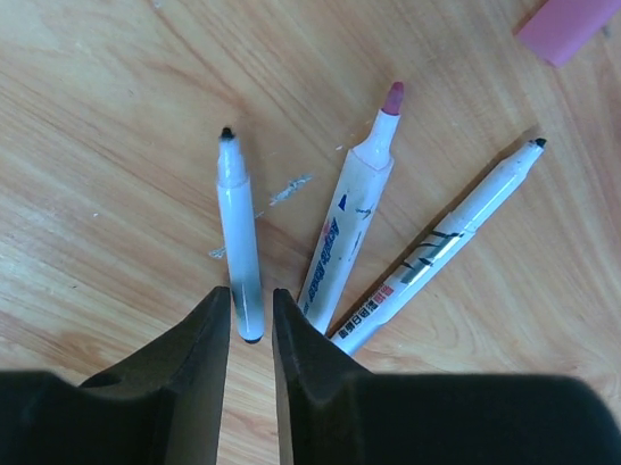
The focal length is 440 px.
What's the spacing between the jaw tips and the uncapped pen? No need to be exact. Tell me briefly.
Approximately 0.04 m.

